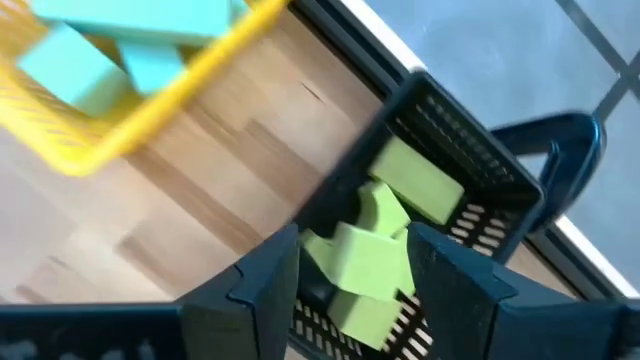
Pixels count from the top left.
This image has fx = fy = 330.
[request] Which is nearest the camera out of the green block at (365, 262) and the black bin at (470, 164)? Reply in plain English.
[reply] Comparing the green block at (365, 262) and the black bin at (470, 164), the smaller distance from the camera belongs to the green block.
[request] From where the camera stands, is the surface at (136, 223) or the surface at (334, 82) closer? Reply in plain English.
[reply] Checking the surface at (136, 223) against the surface at (334, 82), the one with less depth is the surface at (136, 223).
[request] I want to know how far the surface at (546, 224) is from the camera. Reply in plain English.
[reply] In camera coordinates, the surface at (546, 224) has a depth of 8.5 in.
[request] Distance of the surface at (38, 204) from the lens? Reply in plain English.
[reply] From the lens, the surface at (38, 204) is about 7.1 in away.
